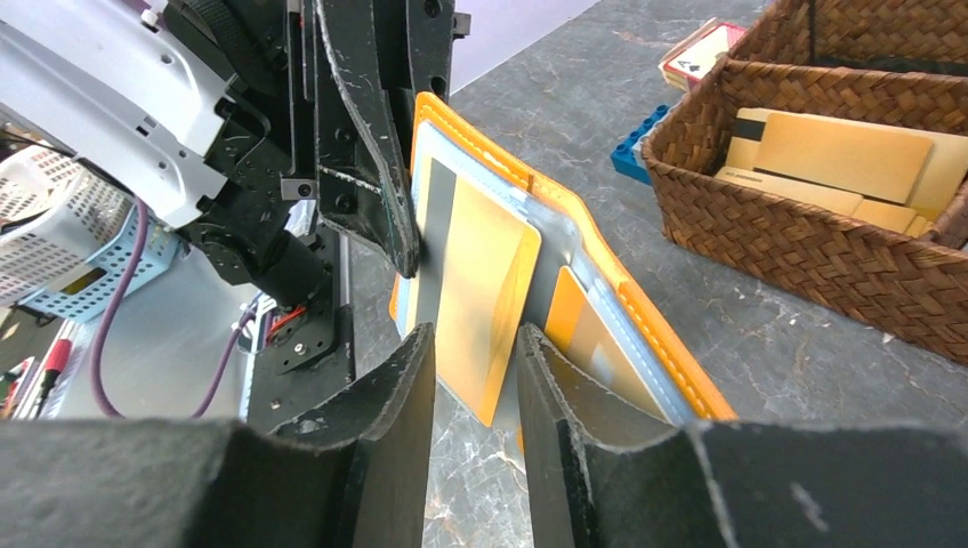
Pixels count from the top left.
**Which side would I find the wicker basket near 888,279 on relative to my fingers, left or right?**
Right

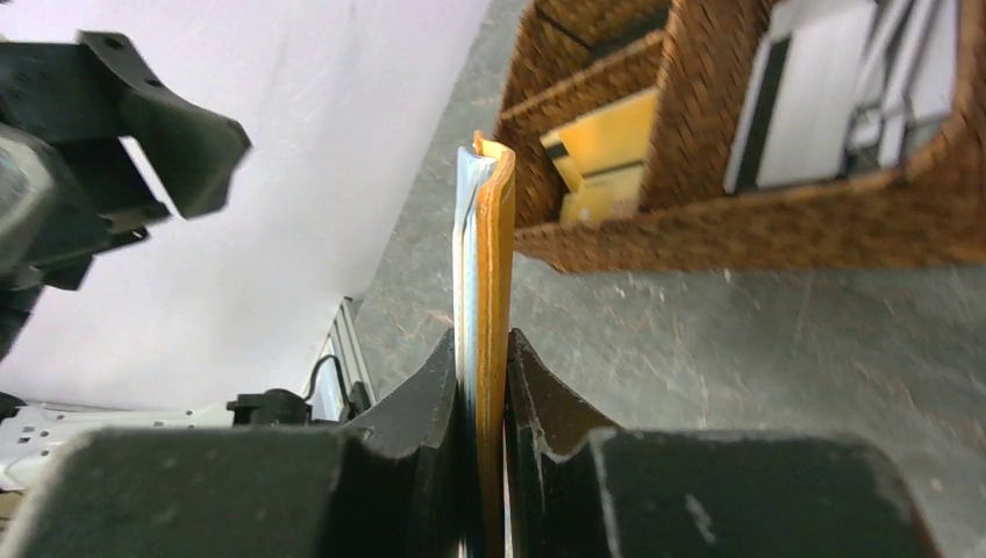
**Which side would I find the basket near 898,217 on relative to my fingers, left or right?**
Right

